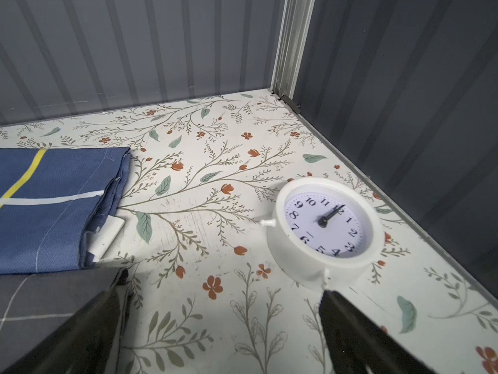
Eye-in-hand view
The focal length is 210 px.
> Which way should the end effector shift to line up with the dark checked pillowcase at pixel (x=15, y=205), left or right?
left
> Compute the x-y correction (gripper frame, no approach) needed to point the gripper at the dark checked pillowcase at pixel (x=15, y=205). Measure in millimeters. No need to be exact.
left 202 millimeters / down 25 millimeters
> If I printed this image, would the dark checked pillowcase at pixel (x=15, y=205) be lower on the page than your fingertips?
no
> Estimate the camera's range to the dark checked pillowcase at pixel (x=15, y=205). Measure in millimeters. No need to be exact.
207 millimeters
